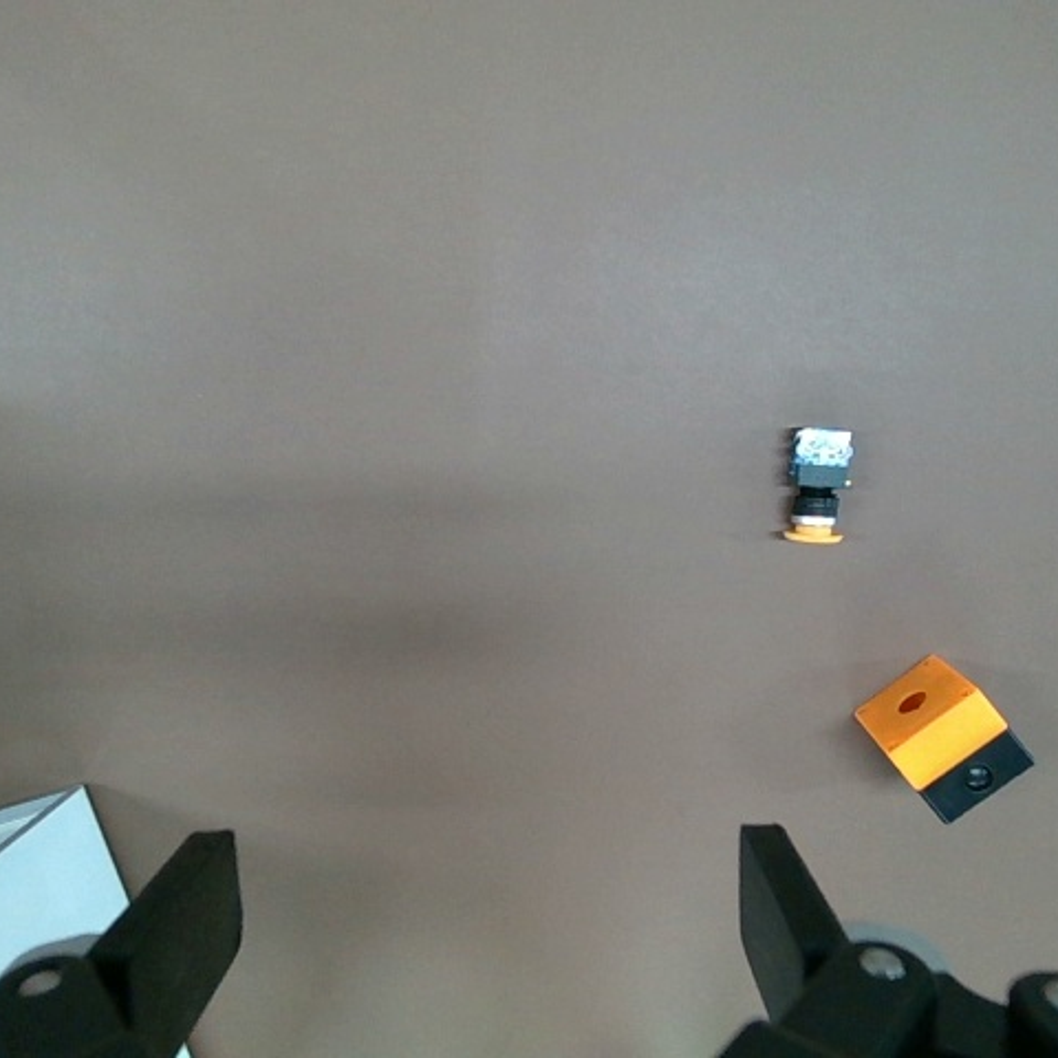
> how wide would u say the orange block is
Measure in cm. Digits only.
7.0
